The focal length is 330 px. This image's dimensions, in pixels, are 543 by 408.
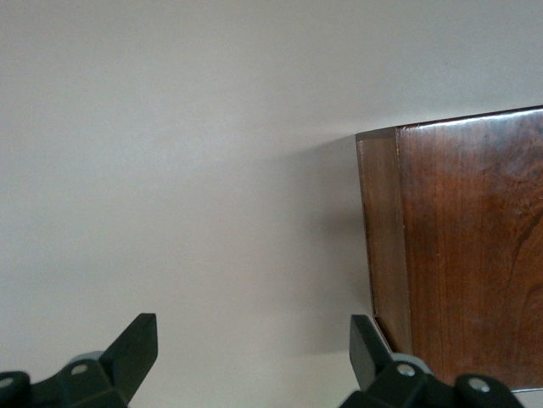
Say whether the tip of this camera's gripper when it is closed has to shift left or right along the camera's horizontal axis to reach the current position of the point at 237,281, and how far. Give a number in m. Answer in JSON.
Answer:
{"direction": "left", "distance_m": 0.060}

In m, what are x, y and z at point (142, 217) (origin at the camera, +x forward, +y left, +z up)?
(0.608, 0.243, -0.018)

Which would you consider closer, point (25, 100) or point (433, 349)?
point (433, 349)

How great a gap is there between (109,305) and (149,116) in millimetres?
373

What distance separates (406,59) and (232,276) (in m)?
0.488

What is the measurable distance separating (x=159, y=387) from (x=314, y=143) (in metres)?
0.577

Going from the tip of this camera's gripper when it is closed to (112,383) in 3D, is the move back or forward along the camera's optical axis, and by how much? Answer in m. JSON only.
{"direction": "back", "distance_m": 0.051}

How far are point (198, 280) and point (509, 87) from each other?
2.097 ft

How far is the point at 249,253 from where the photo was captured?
2.008 ft

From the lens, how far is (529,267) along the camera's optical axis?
380 millimetres

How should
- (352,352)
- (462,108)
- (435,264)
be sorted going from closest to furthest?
1. (352,352)
2. (435,264)
3. (462,108)

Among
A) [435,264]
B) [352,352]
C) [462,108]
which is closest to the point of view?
[352,352]

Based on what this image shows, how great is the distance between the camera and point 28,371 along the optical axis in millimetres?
670

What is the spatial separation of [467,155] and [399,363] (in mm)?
321

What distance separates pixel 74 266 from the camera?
62.9 centimetres

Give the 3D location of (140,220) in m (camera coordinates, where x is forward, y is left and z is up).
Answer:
(0.609, 0.248, -0.024)

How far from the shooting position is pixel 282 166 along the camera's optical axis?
1.909 ft

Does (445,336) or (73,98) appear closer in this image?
(445,336)

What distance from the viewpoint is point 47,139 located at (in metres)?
0.589

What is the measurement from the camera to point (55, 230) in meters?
0.618

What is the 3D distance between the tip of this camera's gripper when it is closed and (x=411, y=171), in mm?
280

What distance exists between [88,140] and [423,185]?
0.555 meters

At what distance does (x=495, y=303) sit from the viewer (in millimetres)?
389

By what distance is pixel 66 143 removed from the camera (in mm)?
589

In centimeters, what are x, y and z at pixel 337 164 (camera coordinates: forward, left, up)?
(57.7, -11.1, 7.6)

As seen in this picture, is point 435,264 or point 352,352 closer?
point 352,352

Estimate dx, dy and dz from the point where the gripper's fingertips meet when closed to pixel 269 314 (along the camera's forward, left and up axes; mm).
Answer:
(467, -1, -142)
